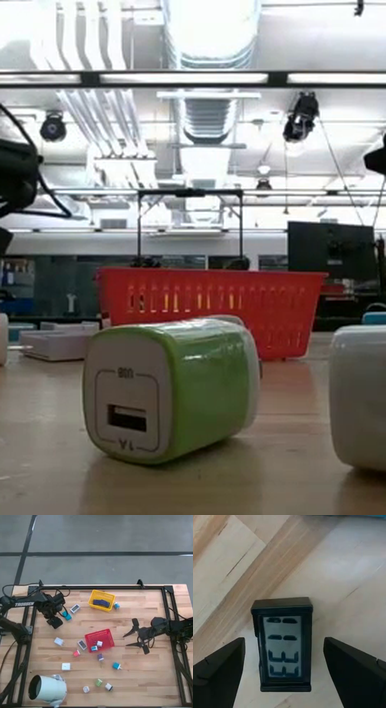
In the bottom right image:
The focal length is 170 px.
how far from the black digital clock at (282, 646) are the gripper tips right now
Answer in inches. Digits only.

0.5

